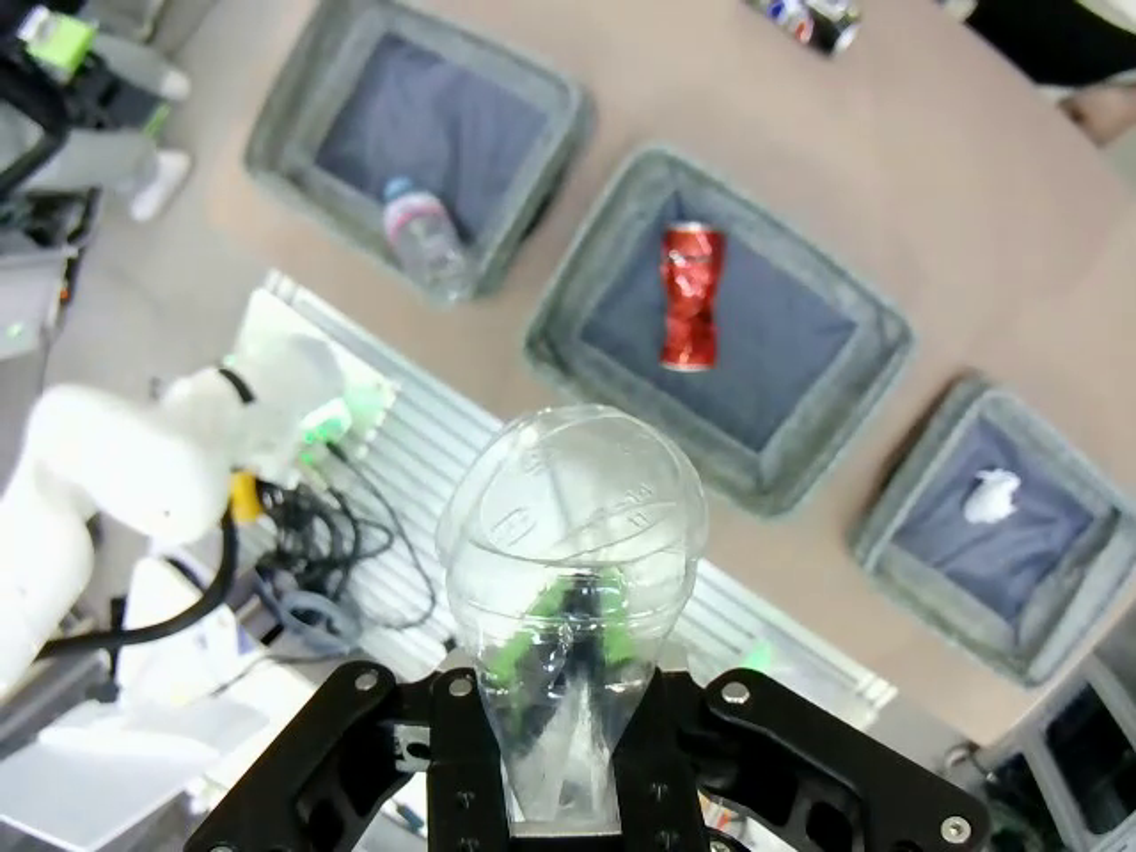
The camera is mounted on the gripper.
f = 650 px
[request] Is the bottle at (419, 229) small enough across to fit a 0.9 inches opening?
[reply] nope
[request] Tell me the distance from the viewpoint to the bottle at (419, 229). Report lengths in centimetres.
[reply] Roughly 51.2 centimetres.
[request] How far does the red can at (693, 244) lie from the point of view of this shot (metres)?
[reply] I'd say 0.515 metres.
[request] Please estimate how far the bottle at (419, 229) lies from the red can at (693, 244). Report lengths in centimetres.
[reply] Roughly 22.7 centimetres in a straight line.
